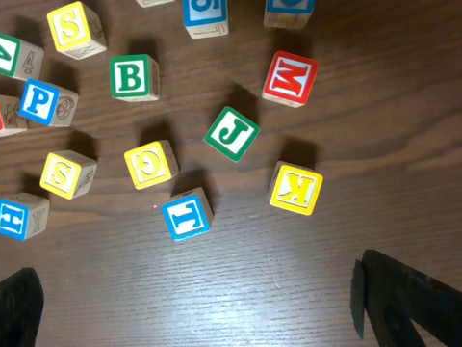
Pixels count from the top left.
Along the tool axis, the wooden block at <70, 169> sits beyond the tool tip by 6.0 inches.
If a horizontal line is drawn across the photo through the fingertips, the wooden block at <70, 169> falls above it.
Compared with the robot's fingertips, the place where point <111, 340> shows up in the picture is lower.
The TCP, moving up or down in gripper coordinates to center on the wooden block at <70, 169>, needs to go 1.1 inches down.
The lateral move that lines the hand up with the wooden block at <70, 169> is 3.8 inches left.
